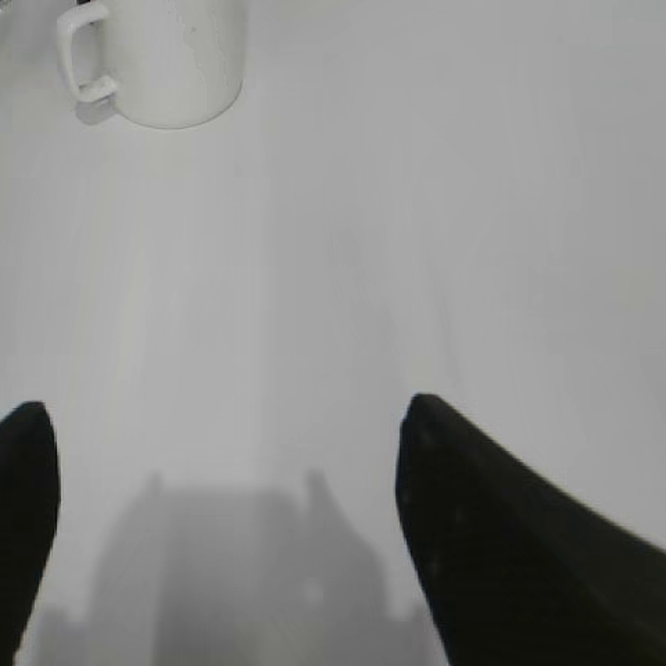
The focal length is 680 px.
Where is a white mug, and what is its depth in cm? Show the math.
Location: (171, 52)
Edge pixels: (60, 64), (243, 64)
Apparent size = 243 - 60 = 183 px
Actual size ≈ 11.1 cm
Depth = focal length · actual size / apparent size = 680 · 11.1 / 183 = 41.2 cm
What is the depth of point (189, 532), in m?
0.274
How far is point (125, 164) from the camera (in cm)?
39.8
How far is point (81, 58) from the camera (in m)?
0.450
